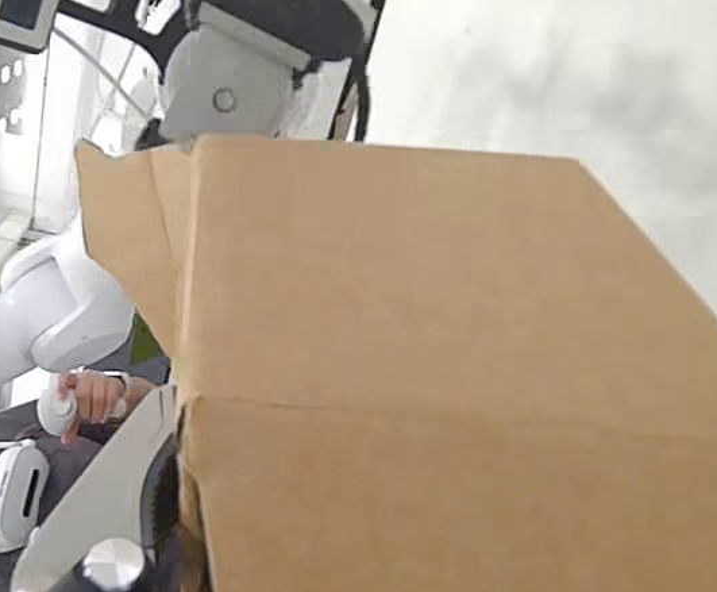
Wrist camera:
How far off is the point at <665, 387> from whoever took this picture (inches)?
3.8 inches.
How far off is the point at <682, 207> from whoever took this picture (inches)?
10.0 inches.
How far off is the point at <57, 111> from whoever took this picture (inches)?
248.9 inches.
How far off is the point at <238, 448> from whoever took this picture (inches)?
2.9 inches.
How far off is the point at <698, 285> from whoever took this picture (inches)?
9.4 inches.
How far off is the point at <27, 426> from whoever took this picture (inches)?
35.8 inches.
